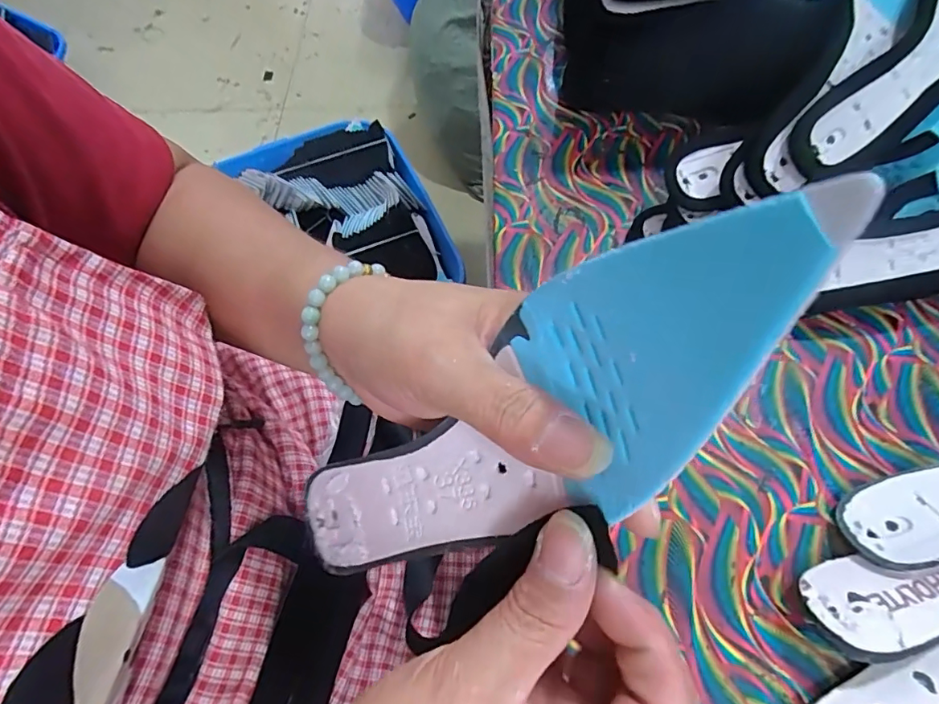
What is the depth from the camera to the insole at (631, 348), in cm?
17.2
